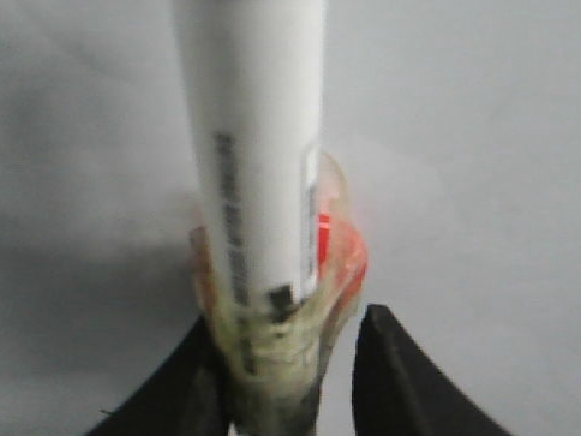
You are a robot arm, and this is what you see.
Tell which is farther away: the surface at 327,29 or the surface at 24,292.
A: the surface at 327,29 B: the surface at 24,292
B
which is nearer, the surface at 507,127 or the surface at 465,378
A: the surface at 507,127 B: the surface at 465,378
A
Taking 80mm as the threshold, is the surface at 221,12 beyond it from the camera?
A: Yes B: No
B
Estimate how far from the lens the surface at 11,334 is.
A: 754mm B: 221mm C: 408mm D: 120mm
D
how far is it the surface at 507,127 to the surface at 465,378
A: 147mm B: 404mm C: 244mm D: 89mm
D
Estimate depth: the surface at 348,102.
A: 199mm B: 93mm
B
